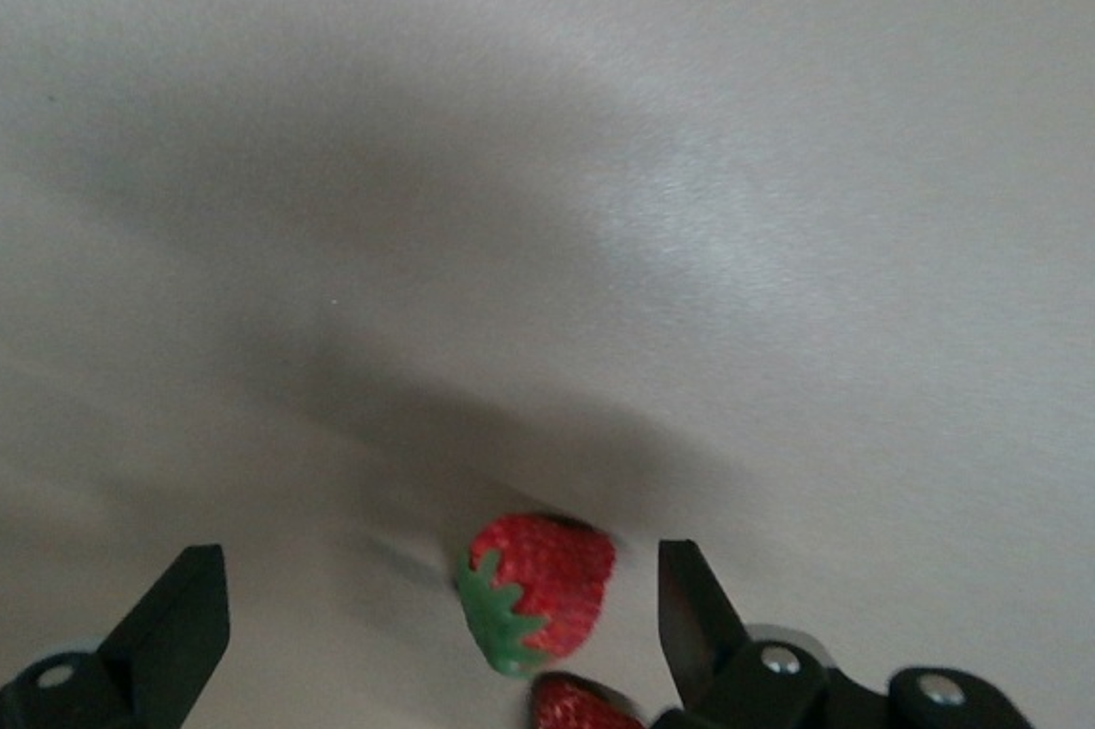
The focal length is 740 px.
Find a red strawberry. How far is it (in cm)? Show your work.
Pixel: (574, 710)
Endpoints: (532, 709), (623, 709)
Apparent size = 623 − 532 = 91 px
Real size ≈ 2.2 cm
Distance = focal length × real size / apparent size = 740 × 2.2 / 91 = 17.9 cm
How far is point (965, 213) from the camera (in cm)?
16.0
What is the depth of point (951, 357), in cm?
16.5
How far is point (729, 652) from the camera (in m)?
0.112
